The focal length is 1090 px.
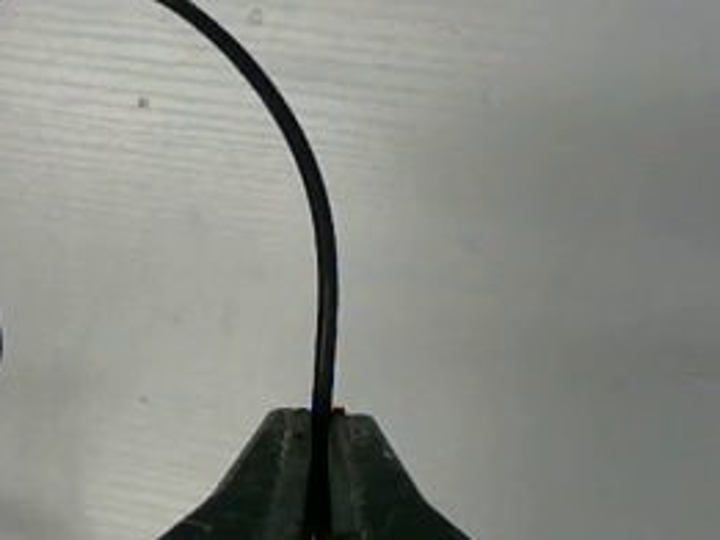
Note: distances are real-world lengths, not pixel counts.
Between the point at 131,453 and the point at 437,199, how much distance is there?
0.113m

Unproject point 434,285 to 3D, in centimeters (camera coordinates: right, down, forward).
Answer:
(2.0, 0.4, 29.7)

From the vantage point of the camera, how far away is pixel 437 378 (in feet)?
0.983

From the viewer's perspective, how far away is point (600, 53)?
0.943 feet

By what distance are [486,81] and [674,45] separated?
49 millimetres

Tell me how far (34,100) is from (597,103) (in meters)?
0.153

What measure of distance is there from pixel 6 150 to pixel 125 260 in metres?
0.045

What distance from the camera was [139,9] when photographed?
0.965ft

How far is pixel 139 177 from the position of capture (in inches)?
11.78

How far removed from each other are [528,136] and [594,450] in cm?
8.7

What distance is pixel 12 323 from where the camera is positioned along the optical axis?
306 millimetres

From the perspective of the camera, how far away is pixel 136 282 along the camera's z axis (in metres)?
0.303

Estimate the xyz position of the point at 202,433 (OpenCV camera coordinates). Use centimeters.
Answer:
(-4.5, 4.6, 30.6)

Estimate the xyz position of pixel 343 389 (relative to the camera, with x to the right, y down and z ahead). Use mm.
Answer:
(-5, 33, 302)

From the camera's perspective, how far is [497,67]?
11.40 inches

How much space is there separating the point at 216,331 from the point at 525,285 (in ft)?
0.281

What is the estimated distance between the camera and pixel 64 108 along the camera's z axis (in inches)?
11.75

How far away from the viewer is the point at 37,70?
298mm
